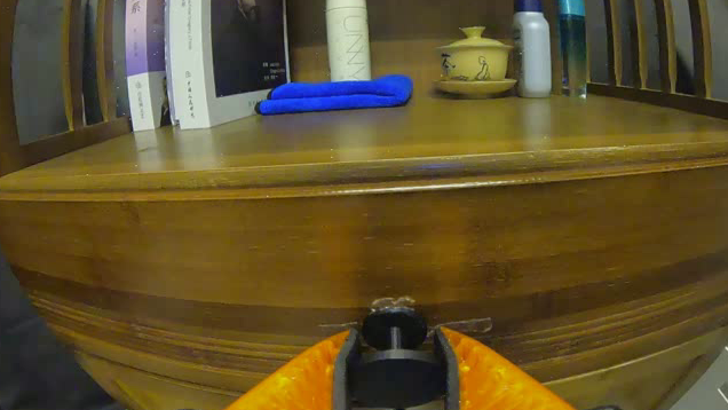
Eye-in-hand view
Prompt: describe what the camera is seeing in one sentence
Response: A gripper with orange fingers is up against the front of a wooden cabinet, with books, a blue cloth, bottles and a lidded cup on the shelf above.

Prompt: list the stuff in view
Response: Books, a folded blue cloth, a few bottles, a lidded cup on a saucer, a wooden cabinet, a round black knob and an orange and black gripper.

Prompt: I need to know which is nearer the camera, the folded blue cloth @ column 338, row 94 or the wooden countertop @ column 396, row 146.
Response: wooden countertop

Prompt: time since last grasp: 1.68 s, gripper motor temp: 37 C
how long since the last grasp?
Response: It's been 1.68 s since the last grasp.

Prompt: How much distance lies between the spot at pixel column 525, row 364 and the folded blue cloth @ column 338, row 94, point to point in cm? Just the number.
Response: 28.1

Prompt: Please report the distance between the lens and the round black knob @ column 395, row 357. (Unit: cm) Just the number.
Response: 12.0

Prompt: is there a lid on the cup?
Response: Yes, it has a lid.

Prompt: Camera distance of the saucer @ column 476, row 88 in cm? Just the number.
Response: 33.2

